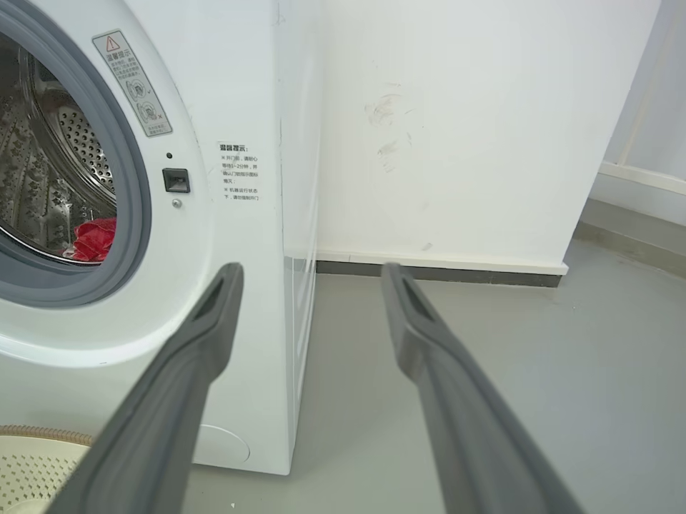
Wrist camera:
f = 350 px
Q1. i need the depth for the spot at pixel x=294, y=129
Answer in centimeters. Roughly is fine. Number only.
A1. 35

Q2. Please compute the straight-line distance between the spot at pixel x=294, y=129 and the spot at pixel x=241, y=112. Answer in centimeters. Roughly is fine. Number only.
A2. 10

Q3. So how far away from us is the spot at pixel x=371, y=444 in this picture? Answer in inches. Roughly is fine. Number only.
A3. 24

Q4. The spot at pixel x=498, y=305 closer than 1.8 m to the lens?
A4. yes

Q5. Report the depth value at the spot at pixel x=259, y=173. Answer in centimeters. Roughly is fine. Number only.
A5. 28

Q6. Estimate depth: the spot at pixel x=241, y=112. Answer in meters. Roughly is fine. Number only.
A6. 0.26

